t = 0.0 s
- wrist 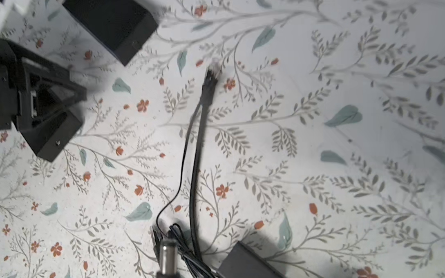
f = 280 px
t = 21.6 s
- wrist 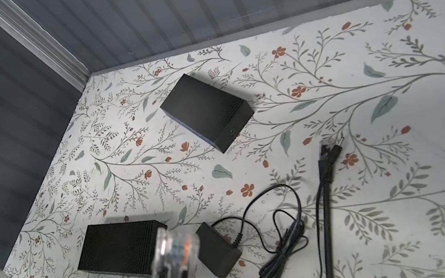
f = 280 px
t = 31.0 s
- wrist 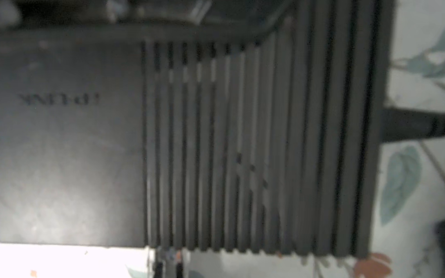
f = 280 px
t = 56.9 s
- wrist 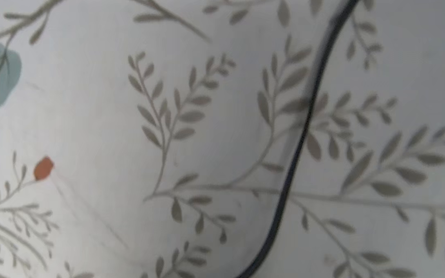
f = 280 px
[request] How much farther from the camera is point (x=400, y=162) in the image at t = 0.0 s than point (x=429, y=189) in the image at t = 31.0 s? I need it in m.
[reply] 0.177 meters.
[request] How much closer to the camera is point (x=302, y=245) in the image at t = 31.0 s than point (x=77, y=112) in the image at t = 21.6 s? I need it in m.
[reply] 0.574 meters.
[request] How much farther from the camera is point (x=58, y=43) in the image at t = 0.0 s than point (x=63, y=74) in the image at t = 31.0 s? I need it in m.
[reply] 0.346 meters.
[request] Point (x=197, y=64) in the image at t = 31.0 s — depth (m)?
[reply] 0.058 meters.
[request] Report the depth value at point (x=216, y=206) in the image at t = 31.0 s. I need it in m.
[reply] 0.058 meters.
